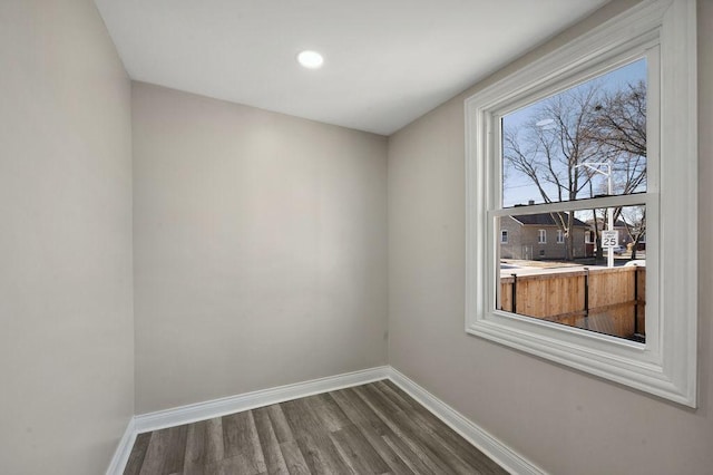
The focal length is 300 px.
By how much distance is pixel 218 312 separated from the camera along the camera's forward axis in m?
2.27

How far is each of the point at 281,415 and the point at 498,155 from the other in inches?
95.6

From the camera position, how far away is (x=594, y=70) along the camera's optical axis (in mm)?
1472

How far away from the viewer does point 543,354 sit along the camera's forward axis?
5.21 feet

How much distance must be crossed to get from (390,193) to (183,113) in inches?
71.8

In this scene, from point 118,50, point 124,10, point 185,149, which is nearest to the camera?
point 124,10

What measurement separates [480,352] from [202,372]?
77.9 inches

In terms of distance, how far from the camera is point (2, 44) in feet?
2.61

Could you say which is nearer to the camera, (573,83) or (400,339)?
(573,83)

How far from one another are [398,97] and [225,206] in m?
1.53

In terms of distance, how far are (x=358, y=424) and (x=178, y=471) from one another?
112 centimetres

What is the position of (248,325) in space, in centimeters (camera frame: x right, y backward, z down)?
(-85, -238, 69)

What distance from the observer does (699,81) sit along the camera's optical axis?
1096 millimetres

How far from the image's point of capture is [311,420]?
2.21 m

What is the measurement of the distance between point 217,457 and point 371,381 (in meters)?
1.40

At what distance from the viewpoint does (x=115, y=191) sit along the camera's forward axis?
1702mm

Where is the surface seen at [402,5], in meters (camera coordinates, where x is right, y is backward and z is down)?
(0.21, -1.38, -1.06)

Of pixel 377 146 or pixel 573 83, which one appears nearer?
pixel 573 83

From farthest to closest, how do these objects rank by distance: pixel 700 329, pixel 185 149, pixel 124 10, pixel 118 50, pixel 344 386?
1. pixel 344 386
2. pixel 185 149
3. pixel 118 50
4. pixel 124 10
5. pixel 700 329

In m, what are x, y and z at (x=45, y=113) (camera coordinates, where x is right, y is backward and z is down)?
(-1.03, -1.00, -0.41)

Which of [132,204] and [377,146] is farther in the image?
[377,146]

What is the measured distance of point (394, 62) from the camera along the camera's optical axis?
71.7 inches

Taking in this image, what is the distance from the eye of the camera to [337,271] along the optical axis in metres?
2.76
